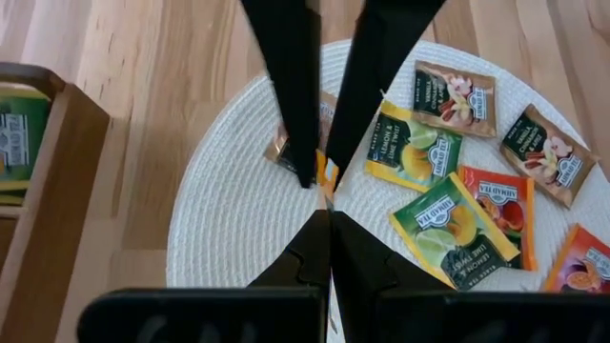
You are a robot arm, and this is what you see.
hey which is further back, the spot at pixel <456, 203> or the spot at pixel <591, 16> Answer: the spot at pixel <591, 16>
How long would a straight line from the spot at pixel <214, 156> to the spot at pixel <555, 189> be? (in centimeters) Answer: 28.5 cm
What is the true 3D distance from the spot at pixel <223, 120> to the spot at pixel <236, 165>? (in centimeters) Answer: 3.9 cm
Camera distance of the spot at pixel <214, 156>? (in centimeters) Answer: 23.9 cm
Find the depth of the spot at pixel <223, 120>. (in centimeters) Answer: 24.7 cm
